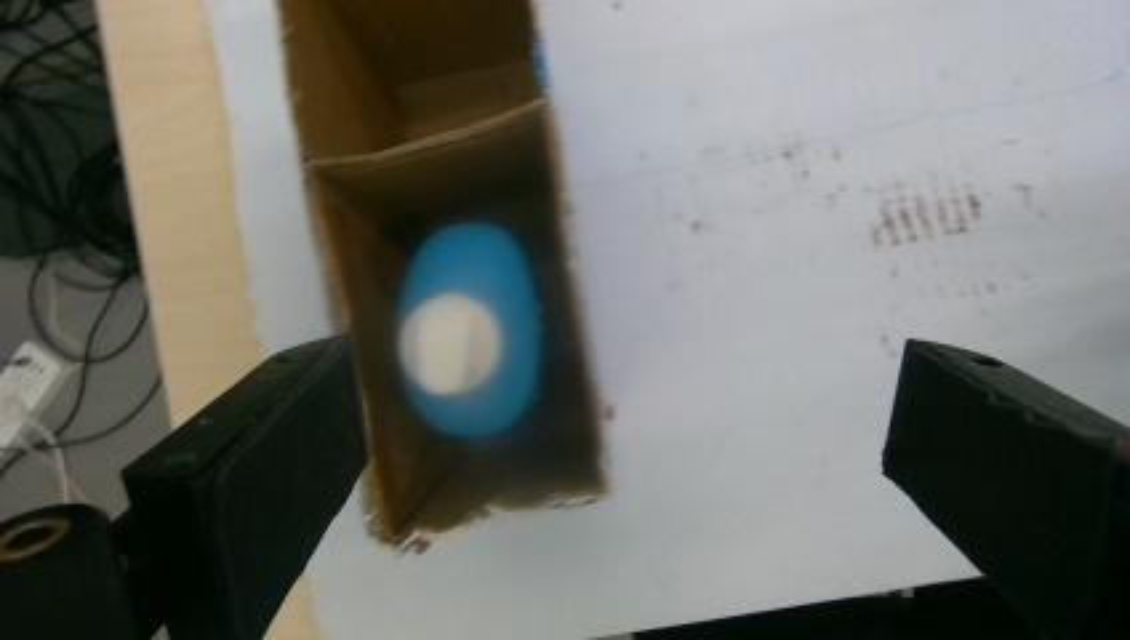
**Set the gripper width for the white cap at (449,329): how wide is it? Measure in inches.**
1.3 in

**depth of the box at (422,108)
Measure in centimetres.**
37.9 cm

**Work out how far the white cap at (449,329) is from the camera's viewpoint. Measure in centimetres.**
18.7 cm

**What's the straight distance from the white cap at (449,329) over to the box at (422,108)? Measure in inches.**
9.7 in

